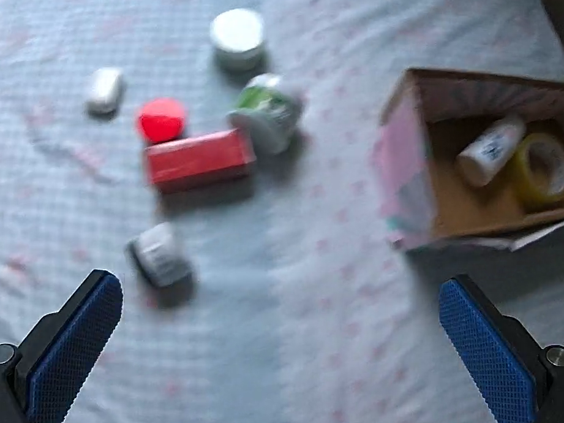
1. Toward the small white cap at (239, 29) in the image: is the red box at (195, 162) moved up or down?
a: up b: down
a
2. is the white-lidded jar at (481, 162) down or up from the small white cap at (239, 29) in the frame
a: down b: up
a
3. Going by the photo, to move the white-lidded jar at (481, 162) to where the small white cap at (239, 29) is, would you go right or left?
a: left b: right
a
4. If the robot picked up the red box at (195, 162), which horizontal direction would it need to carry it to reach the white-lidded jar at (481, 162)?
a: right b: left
a
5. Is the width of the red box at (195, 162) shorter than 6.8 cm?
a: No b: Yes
b
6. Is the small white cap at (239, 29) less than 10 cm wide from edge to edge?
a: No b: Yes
b
